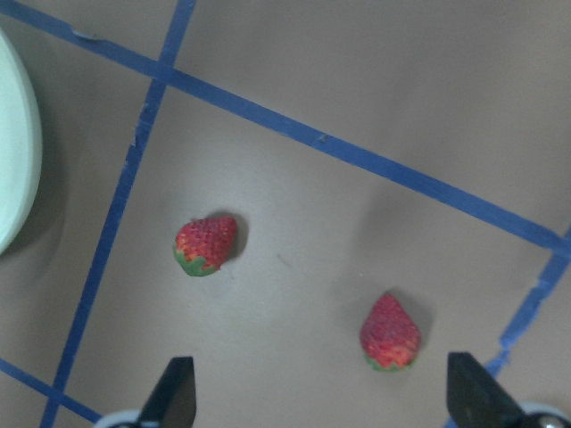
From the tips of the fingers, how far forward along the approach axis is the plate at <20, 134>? 9.3 centimeters.
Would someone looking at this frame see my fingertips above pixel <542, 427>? Yes.
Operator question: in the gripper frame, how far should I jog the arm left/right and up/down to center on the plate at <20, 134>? Left 17.1 centimeters and up 9.7 centimeters.
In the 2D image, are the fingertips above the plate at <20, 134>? No.
